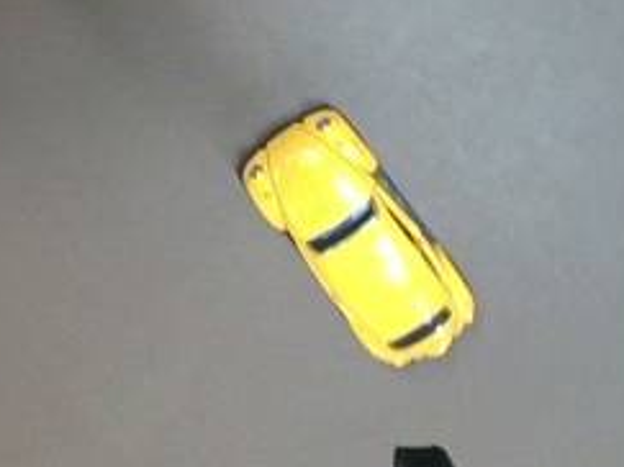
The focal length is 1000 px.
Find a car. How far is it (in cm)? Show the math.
Location: (314, 180)
Endpoints: (277, 131), (446, 351)
Span in the image = sqrt((446 - 277)^2 + (351 - 131)^2) = 277 px
Actual span ≈ 10.4 cm
Distance = focal length * actual span / span in the image = 1000 * 10.4 / 277 = 37.5 cm
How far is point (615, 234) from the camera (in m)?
0.382
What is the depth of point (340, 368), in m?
0.401
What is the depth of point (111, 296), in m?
0.403
